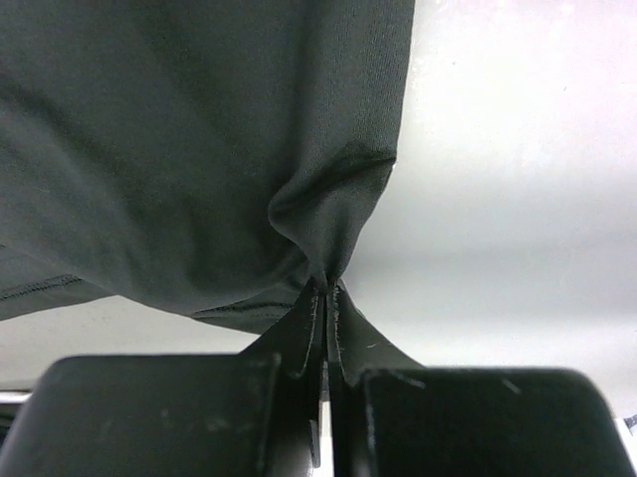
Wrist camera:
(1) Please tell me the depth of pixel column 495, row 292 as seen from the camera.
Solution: 19.2 cm
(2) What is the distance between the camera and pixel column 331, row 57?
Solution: 10.1 cm
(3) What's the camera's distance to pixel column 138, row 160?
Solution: 12.5 cm
